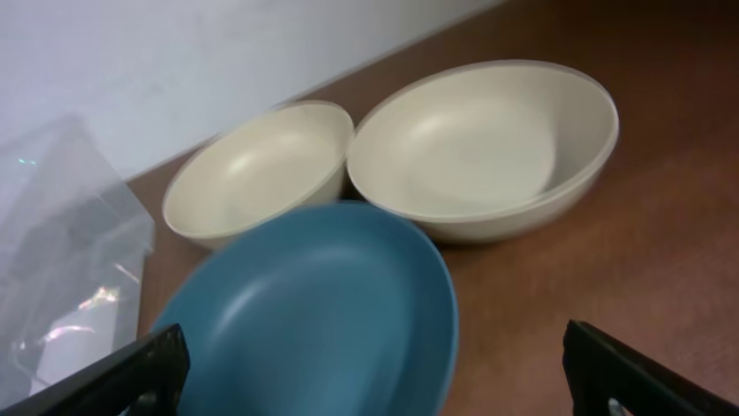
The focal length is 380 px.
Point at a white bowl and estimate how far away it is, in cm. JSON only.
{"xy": [480, 149], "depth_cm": 34.9}
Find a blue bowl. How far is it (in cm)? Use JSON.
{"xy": [314, 311], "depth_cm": 26.8}
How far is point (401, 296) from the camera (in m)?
0.25
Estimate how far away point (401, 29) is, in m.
0.58
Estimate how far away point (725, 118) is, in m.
0.28
